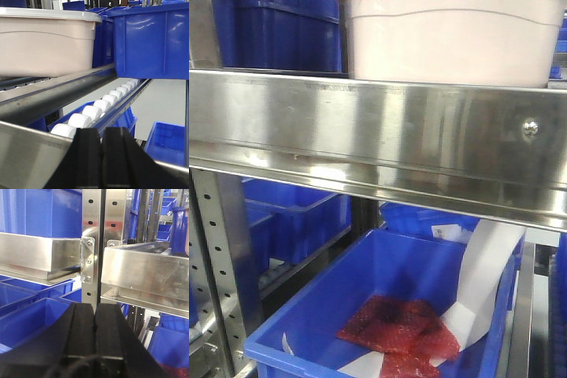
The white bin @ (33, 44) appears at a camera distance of 17.8 in.
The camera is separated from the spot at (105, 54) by 26.8 in.
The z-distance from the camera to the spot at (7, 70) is 18.5 in.
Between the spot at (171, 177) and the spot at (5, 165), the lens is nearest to the spot at (171, 177).
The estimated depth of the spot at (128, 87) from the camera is 17.1 in.
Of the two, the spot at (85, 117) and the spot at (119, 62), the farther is the spot at (119, 62).
